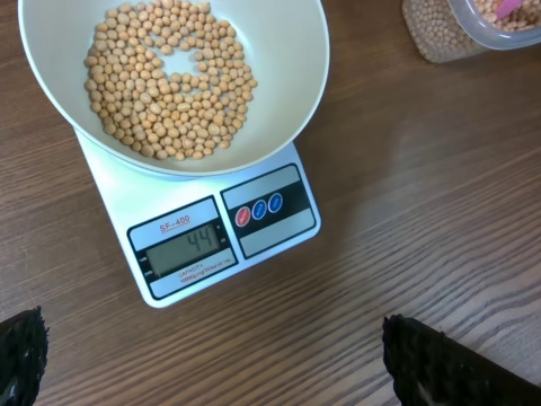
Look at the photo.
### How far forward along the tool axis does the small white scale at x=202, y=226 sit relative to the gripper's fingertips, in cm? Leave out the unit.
16.3

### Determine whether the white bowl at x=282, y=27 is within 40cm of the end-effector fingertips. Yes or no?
Yes.

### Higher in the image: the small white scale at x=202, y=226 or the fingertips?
The small white scale at x=202, y=226.

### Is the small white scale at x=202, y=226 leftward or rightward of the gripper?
left

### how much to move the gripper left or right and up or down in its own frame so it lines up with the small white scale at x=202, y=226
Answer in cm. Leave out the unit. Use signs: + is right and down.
-1.6, 6.1

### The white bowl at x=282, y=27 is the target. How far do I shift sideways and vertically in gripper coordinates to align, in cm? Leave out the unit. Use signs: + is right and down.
3.9, -7.0

